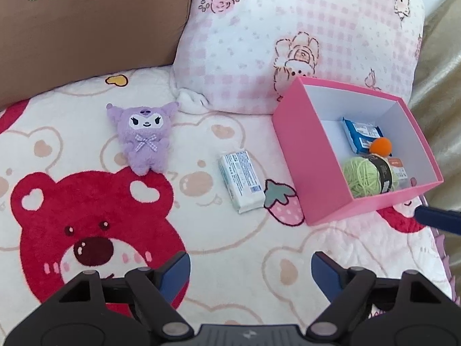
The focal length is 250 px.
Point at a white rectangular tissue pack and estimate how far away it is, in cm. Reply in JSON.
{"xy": [242, 181], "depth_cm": 35.0}
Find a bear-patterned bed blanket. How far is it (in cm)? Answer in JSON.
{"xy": [77, 205], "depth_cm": 27.5}
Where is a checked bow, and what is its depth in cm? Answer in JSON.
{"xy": [144, 140], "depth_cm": 30.6}
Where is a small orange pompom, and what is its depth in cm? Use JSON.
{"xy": [382, 146], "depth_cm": 43.3}
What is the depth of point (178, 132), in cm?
36.5
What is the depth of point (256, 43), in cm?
34.8
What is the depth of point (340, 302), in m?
0.073
